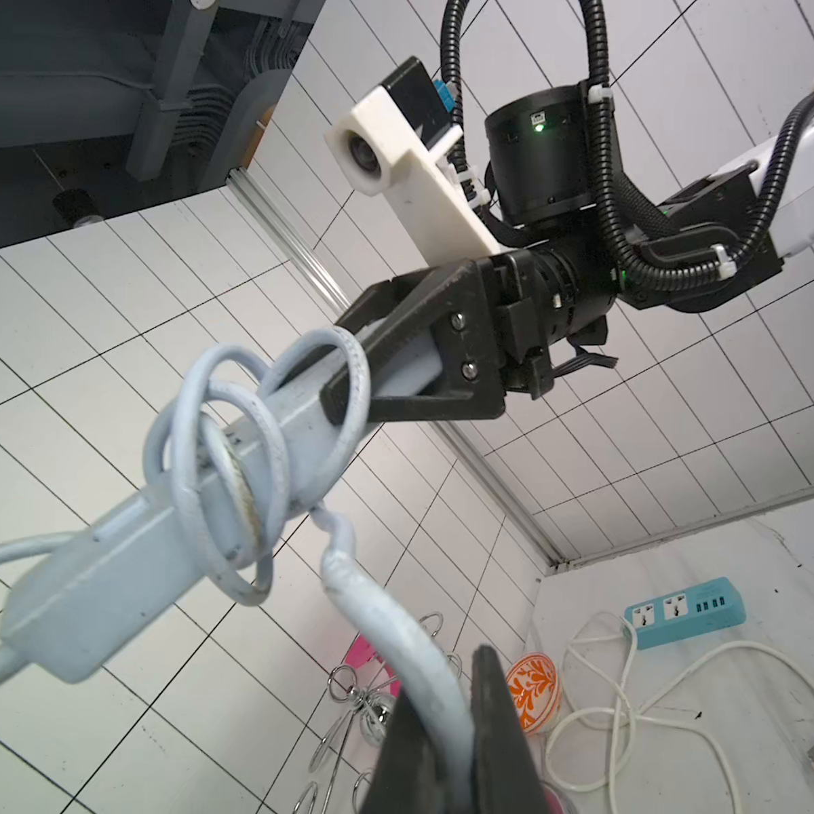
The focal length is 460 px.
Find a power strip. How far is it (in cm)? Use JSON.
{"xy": [703, 608], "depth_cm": 59.5}
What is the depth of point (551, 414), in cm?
79.1
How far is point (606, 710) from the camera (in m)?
0.60
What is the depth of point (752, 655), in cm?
54.3
